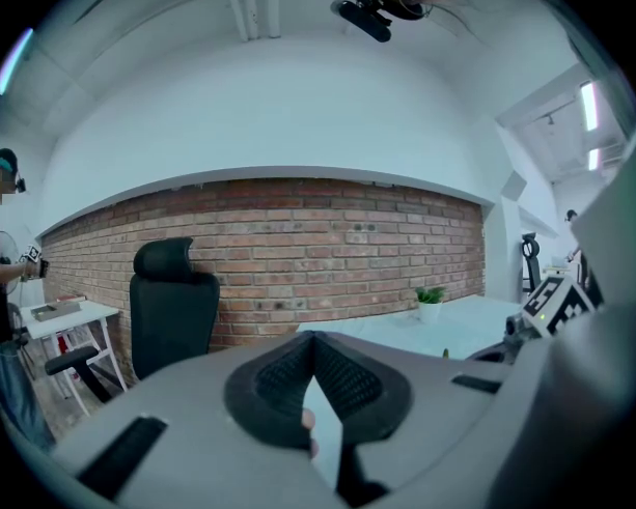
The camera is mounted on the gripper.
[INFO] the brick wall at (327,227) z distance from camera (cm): 71.5
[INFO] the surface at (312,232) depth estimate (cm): 70.5
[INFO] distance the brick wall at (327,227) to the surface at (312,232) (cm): 7.2
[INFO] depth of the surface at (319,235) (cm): 70.8
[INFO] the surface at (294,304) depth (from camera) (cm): 68.2
